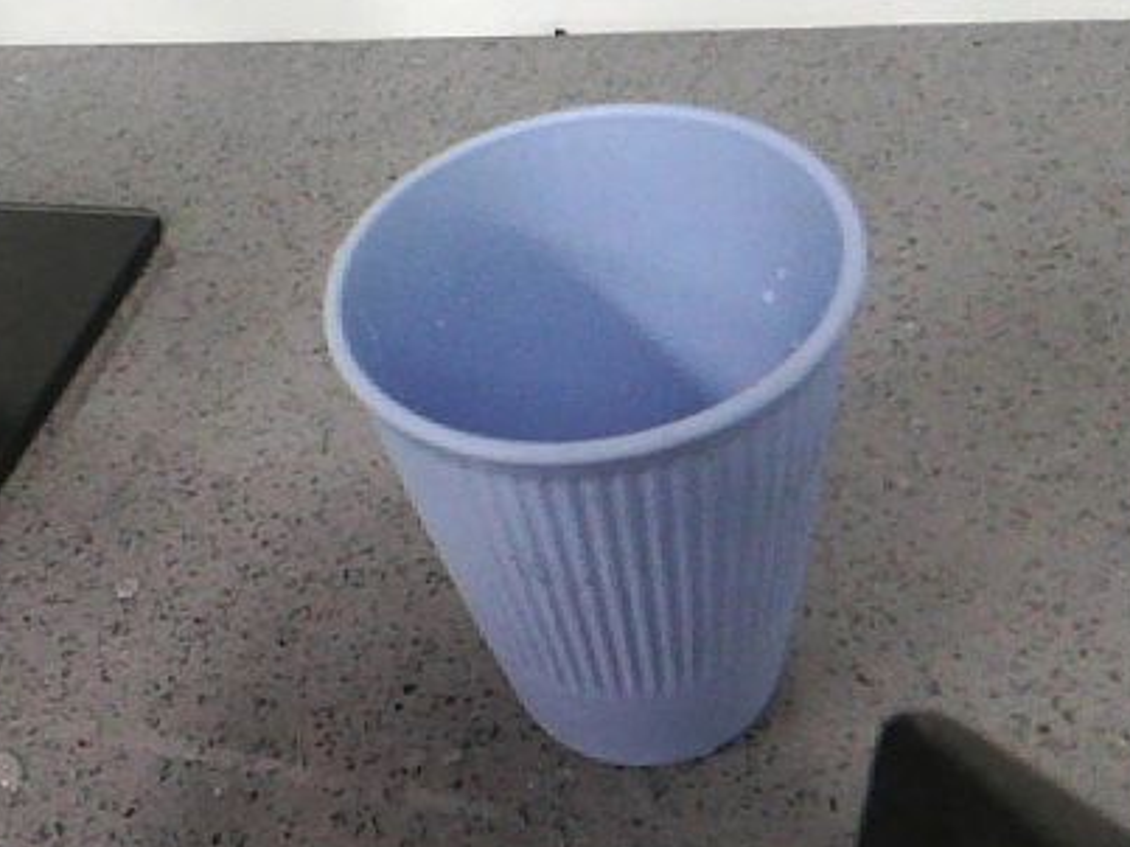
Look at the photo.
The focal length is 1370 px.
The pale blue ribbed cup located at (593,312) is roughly 7.5 cm across.
